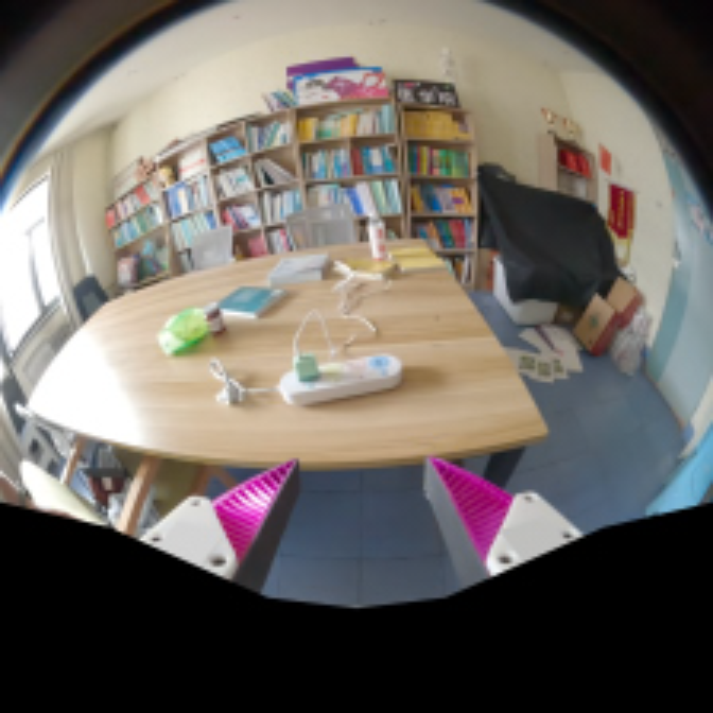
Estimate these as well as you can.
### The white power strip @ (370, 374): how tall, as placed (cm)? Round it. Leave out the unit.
4

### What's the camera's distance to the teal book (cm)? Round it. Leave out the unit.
91

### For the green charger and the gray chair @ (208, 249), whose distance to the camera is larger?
gray chair

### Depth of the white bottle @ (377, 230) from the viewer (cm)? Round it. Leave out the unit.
99

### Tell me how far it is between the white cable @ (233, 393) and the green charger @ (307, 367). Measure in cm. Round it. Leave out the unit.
18

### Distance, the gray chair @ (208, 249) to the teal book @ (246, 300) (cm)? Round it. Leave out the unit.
180

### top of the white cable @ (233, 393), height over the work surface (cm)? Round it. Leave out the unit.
3

